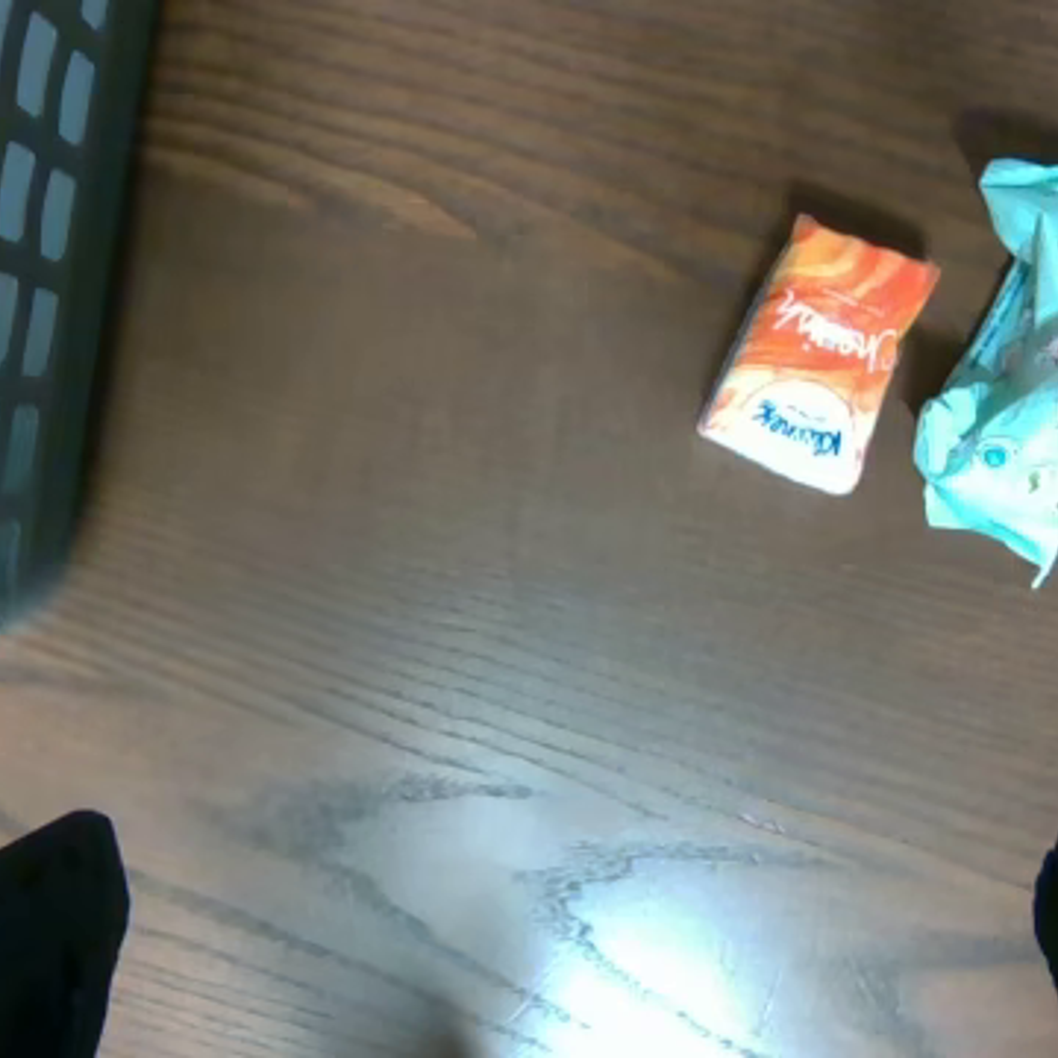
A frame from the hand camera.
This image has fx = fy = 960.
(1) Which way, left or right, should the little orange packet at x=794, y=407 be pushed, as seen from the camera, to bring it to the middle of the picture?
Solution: Left.
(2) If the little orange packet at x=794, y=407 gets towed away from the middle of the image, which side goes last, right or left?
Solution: Left.
